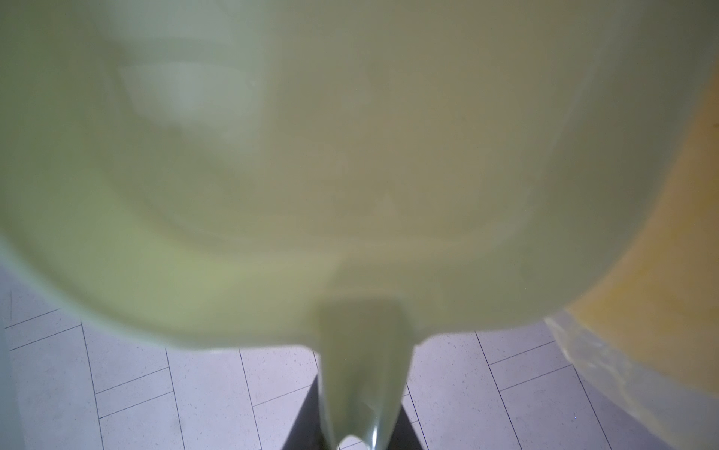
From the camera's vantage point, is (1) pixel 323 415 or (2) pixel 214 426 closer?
(1) pixel 323 415

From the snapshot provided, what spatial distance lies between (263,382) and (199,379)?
0.110m

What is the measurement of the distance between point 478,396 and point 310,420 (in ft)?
1.435

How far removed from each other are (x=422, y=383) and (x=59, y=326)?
65.1 cm

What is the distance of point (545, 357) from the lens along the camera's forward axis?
39.1cm

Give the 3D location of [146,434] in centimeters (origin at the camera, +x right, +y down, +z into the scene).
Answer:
(-32.6, 29.6, 40.9)

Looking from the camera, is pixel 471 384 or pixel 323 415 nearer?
pixel 323 415

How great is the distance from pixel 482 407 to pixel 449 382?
0.058m

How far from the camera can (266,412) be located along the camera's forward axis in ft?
1.324

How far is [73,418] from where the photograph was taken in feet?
1.385

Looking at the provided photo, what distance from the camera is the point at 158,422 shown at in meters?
0.411

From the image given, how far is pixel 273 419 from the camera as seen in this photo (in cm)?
40.1

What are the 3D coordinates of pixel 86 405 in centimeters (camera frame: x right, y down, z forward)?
(-44.2, 26.1, 42.4)

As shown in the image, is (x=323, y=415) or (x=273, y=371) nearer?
(x=323, y=415)

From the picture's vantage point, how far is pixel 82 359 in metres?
0.439

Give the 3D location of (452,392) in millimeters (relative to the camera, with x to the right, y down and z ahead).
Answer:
(169, 225, 398)

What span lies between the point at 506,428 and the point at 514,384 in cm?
6.2

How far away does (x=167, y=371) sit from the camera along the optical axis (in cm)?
42.6

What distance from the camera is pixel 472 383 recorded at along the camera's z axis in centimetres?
39.7

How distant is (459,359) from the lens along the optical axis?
15.95 inches

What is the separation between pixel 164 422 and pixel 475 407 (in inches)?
19.77
